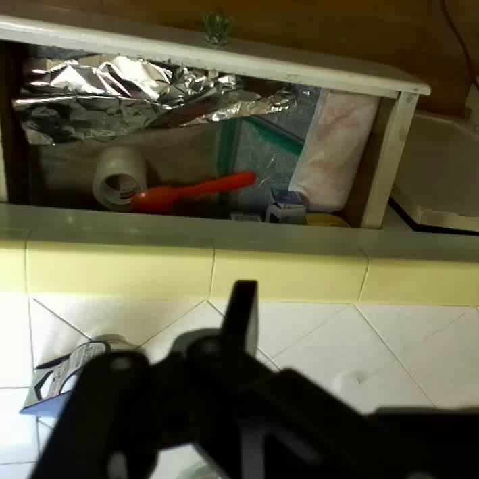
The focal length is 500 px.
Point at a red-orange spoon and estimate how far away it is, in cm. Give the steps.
Location: (155, 201)
Edges: (132, 205), (248, 186)
Apparent span = sqrt((248 - 132)**2 + (205 - 186)**2) = 118 px
Physical span ~ 14.6 cm
Depth = focal length * physical span / apparent span = 500 * 14.6 / 118 = 61.9 cm
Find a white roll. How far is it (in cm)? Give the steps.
Location: (119, 176)
Edges: (94, 178), (146, 178)
Apparent span = 146 - 94 = 52 px
Physical span ~ 5.5 cm
Depth = focal length * physical span / apparent span = 500 * 5.5 / 52 = 52.9 cm
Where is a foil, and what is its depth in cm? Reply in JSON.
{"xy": [98, 96], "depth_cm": 51.8}
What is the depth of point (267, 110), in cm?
58.5
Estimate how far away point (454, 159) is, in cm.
93.1
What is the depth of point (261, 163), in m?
0.628
